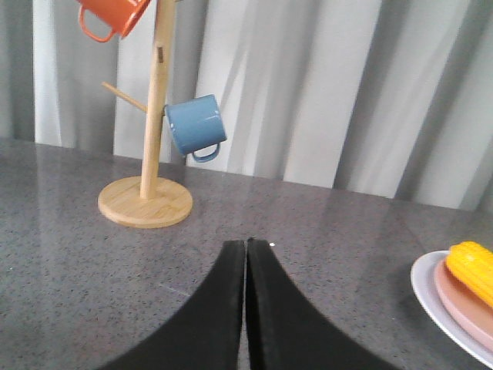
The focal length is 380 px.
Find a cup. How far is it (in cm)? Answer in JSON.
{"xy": [194, 119], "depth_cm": 48.7}
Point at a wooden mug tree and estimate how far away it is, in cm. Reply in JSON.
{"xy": [148, 200], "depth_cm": 54.3}
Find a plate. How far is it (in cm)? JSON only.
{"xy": [424, 267], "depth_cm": 46.9}
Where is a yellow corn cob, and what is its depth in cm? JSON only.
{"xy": [470, 261], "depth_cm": 43.2}
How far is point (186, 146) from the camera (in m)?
0.496
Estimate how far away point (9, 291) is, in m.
0.371
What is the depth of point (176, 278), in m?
0.426
